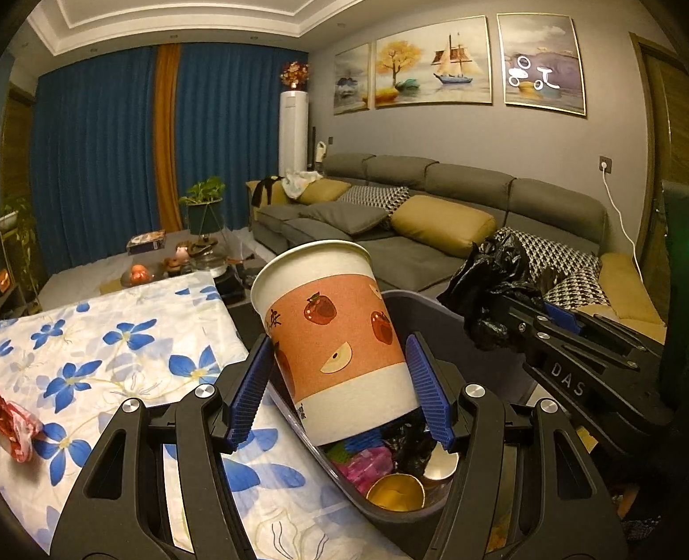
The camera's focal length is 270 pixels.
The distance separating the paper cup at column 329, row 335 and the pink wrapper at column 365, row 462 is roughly 0.29 m.
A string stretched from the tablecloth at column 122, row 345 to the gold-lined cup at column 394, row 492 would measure 0.41 m.
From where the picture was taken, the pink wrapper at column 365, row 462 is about 0.29 m away.
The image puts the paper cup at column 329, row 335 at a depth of 0.10 m.
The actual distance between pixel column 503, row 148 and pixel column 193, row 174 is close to 3.05 m.
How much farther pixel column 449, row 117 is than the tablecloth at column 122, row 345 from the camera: 1.38 m.
